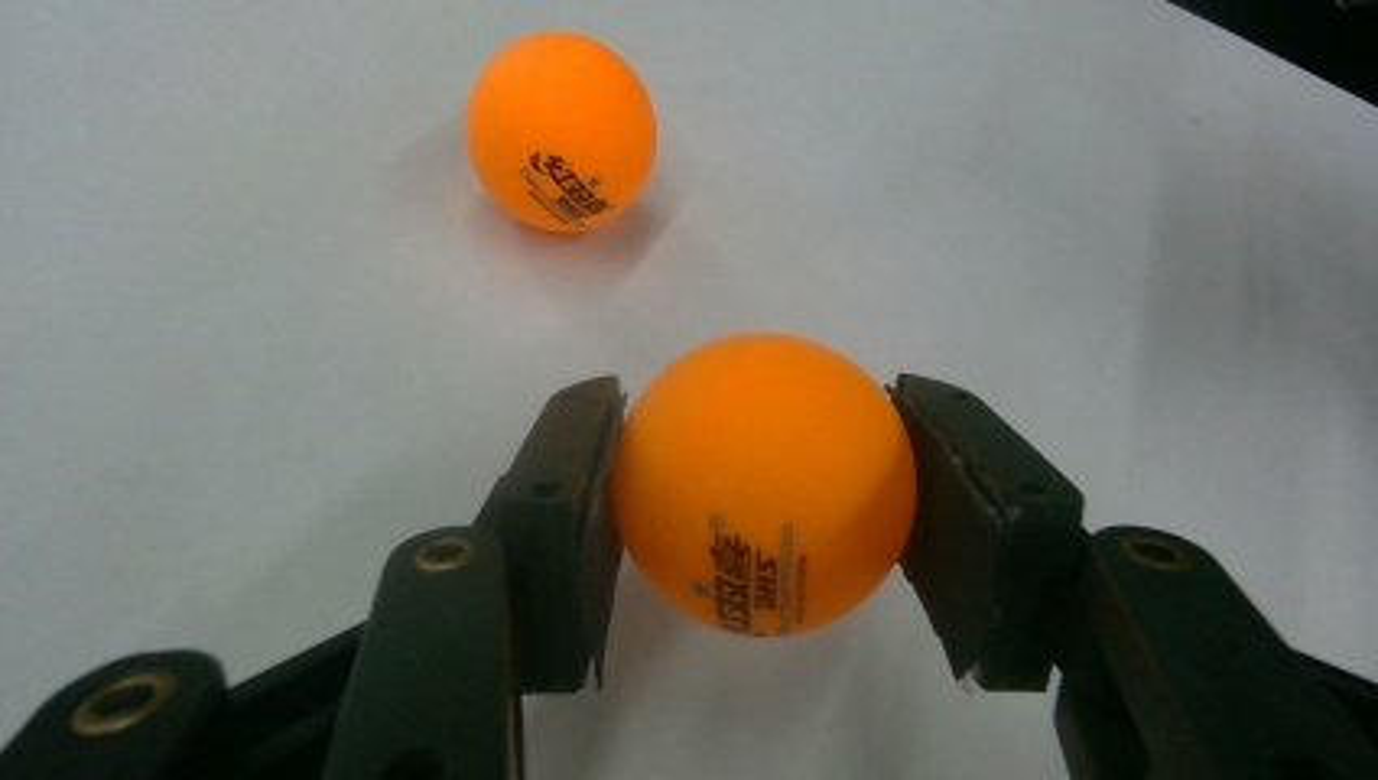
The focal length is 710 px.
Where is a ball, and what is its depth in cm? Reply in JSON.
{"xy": [762, 466], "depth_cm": 6.8}
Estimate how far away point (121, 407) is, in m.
0.12
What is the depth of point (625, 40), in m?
0.21
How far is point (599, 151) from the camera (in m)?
0.14
